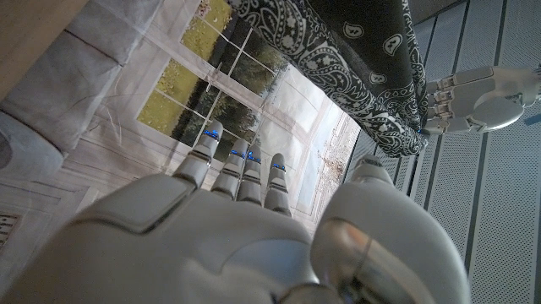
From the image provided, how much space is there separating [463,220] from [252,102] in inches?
48.59

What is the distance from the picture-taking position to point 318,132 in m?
0.632

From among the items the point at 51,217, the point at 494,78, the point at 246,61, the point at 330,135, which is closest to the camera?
the point at 494,78

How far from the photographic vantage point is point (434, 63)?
57.05 inches

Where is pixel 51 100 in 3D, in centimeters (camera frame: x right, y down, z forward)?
(-40.0, -9.6, 33.8)

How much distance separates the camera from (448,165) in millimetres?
1134

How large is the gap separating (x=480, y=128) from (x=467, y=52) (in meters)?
1.591

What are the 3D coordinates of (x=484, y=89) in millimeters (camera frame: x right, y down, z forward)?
(337, -102, 301)

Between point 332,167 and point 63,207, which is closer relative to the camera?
point 63,207

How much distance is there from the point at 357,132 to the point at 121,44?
0.795m

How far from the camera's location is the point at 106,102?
37.5 cm

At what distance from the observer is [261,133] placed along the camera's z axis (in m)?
0.515

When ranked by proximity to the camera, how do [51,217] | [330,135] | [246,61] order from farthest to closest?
[330,135] → [246,61] → [51,217]

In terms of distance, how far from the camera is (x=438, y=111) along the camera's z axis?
335mm

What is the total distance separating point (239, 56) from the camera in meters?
0.488

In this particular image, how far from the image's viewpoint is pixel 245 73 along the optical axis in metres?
0.495

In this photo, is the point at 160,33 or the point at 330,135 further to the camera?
the point at 330,135

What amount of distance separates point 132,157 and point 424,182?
1.479 metres

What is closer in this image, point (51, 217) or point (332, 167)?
point (51, 217)

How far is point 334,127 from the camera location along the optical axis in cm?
69.5

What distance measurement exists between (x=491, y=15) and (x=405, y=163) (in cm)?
112.8

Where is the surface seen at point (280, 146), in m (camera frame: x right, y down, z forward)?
(0.018, -0.032, 0.535)
